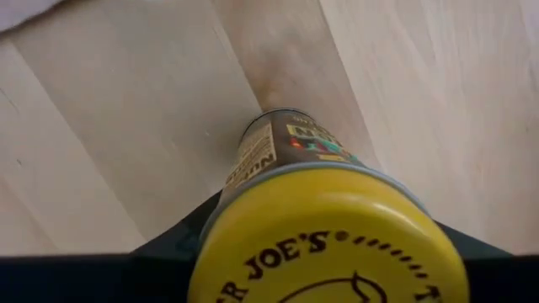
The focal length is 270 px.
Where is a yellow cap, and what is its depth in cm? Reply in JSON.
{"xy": [322, 238], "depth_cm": 4.4}
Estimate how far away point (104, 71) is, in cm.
13.4
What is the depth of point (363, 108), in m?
0.146
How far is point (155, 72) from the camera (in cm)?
13.5
